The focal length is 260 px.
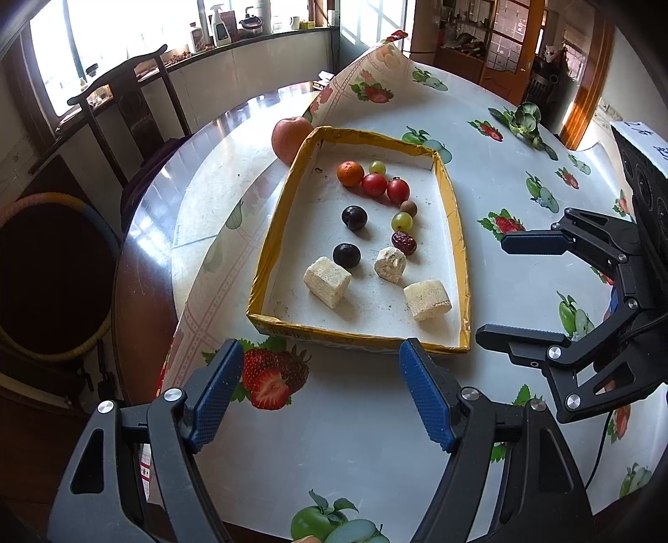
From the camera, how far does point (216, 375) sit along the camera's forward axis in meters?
0.087

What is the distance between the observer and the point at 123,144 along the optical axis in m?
0.704

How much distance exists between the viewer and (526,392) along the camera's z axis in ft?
0.579

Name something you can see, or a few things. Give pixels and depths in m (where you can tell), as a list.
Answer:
- dark wooden chair [130, 105]
- wrinkled red date [404, 243]: 0.257 m
- small brown fruit [408, 208]: 0.283 m
- table [355, 439]: 0.185 m
- apple [289, 133]: 0.323 m

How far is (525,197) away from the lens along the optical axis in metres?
0.334

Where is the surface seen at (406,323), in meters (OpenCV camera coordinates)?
(0.079, 0.046, 0.227)

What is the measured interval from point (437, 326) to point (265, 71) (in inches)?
60.29

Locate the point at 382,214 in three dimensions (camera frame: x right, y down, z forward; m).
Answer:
(0.075, -0.073, 0.302)

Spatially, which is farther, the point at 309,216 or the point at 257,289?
the point at 309,216

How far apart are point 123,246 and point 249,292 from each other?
27.8cm

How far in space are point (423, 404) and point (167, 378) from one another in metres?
0.170

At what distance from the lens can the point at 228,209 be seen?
0.361 m

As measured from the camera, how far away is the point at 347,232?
285 mm

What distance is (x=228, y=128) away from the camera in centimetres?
50.9

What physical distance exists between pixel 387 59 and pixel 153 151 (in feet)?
3.088

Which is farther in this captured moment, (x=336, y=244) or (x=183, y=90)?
(x=183, y=90)

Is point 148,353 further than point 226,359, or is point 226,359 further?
point 148,353

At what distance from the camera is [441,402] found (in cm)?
7.1
